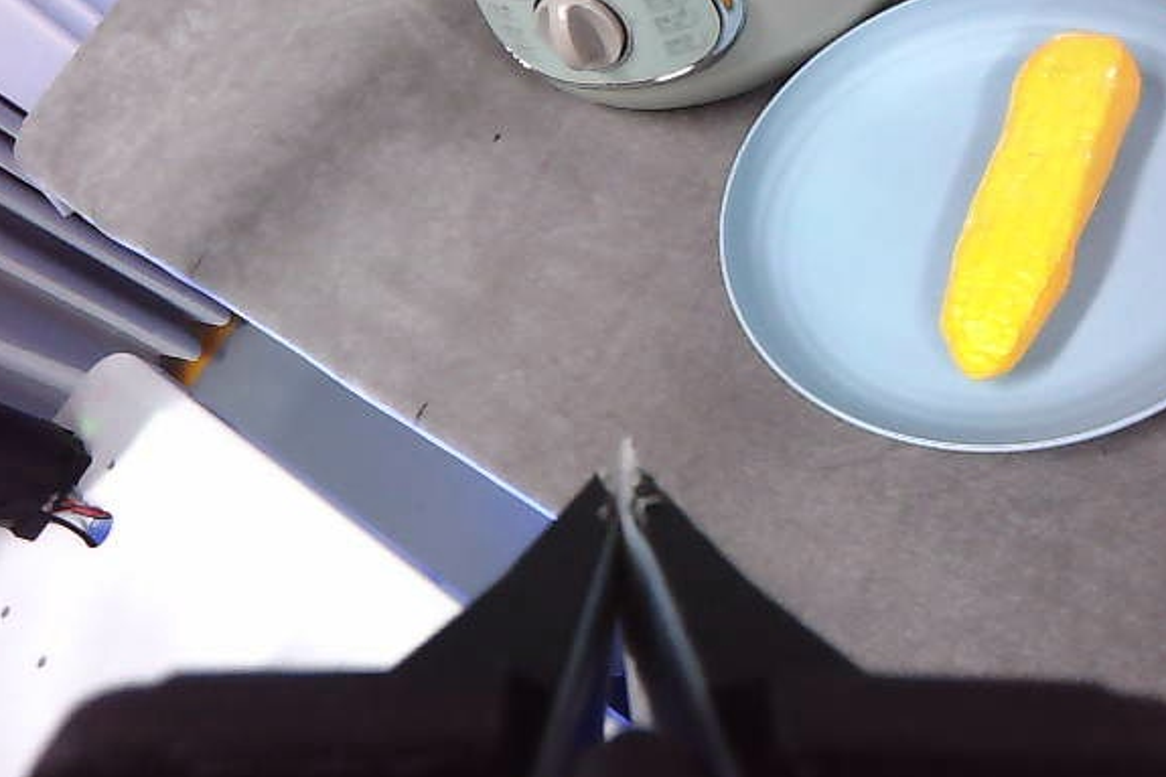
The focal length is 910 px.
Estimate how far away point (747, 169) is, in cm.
38.2
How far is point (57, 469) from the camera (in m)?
0.493
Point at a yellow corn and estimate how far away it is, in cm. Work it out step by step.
Pixel: (1073, 106)
Edge pixels: (968, 373), (1097, 36)
Size in the image = √((1097 - 968)² + (373 - 36)²) = 361 px
Real size ≈ 12.9 cm
Distance = focal length · real size / size in the image = 910 · 12.9 / 361 = 32.5 cm
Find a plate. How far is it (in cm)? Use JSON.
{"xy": [860, 163], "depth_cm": 38.1}
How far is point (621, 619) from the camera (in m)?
0.115
